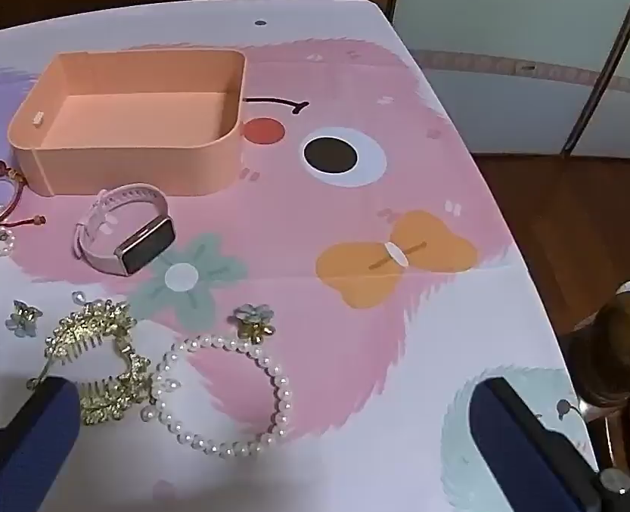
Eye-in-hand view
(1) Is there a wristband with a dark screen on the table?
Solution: Yes, a pink wristband with a dark screen is on the table.
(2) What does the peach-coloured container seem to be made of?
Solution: Plastic.
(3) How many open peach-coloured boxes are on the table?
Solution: One box.
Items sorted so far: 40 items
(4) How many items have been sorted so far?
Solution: 40 items.
(5) please estimate depth for pixel (389, 428)
Reply in plain English.
Solution: Maybe 23.5 centimeters.
